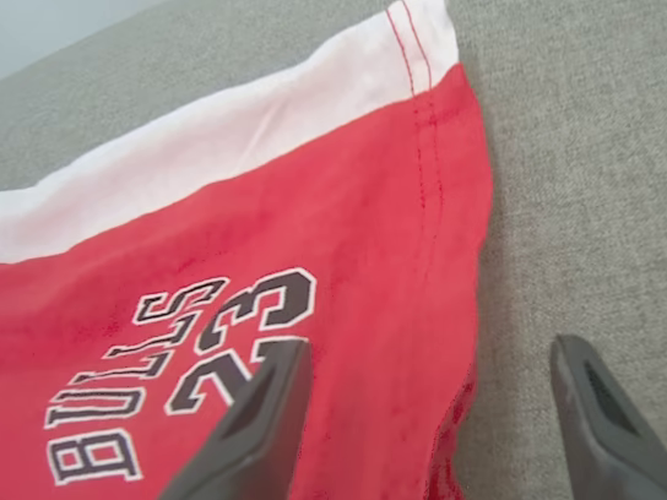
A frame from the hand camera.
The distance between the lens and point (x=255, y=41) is 27.7 centimeters.
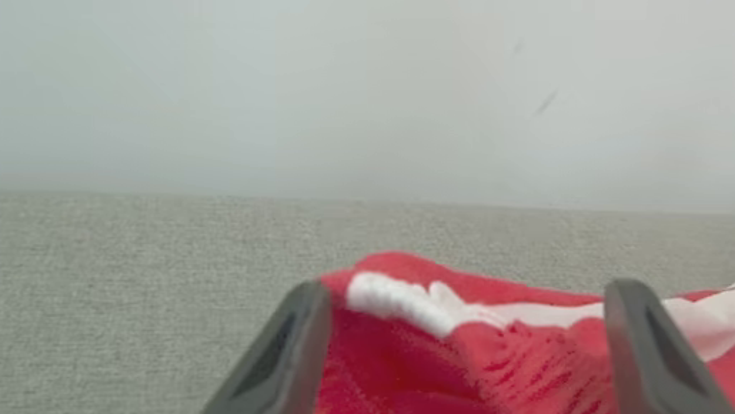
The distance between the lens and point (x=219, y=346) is 22.7 centimeters.
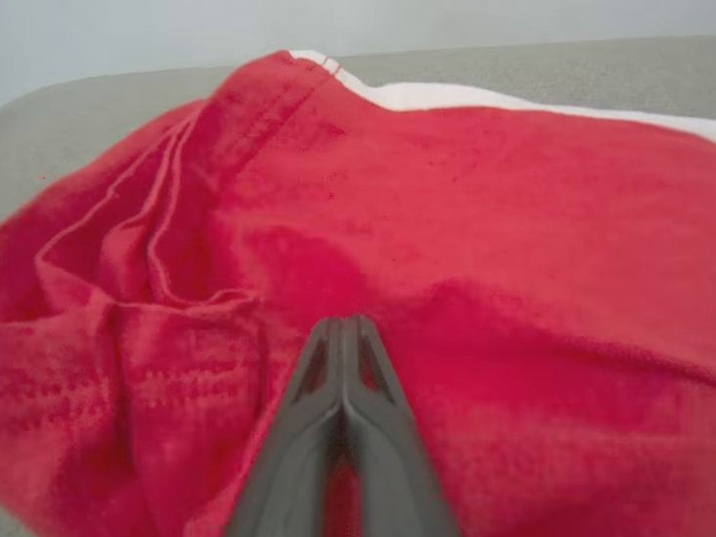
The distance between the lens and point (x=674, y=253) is 10.9 centimeters.
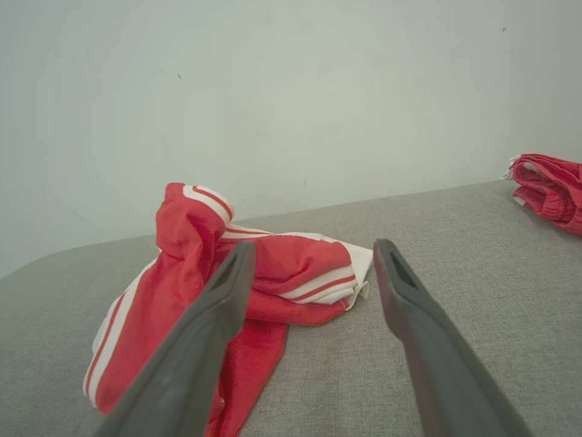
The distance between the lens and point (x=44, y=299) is 39.8 centimeters.
